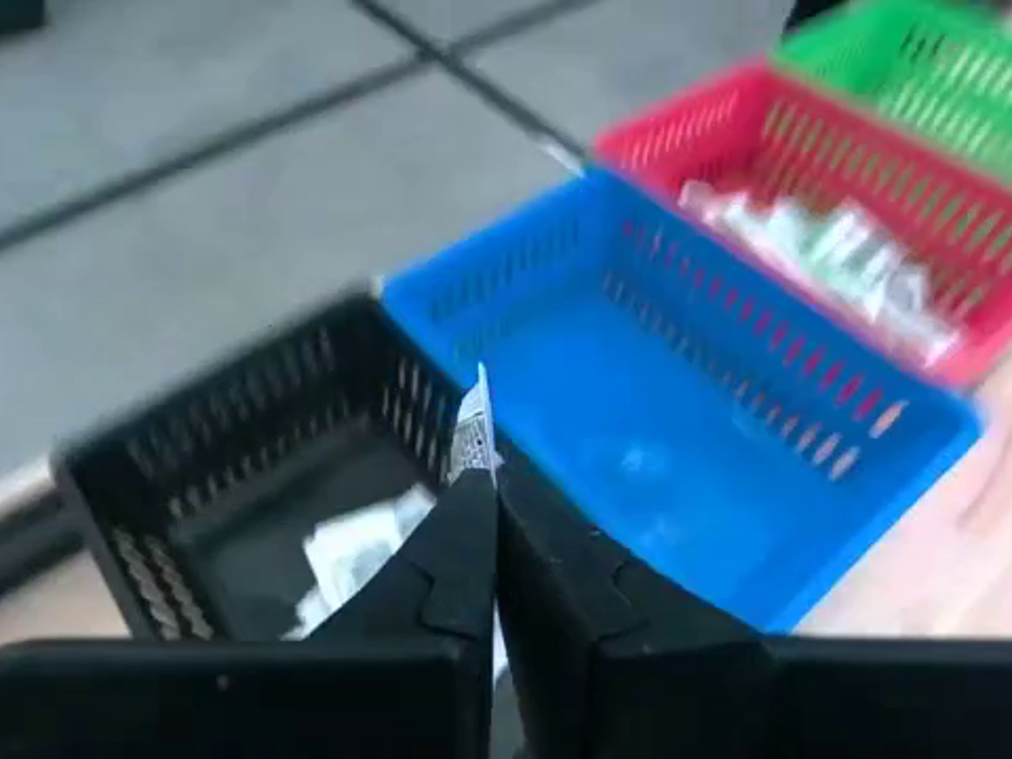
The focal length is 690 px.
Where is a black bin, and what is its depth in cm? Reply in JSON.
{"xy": [256, 469], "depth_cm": 25.1}
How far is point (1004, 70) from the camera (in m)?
0.327
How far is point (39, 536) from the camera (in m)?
0.224
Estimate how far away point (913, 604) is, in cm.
22.1
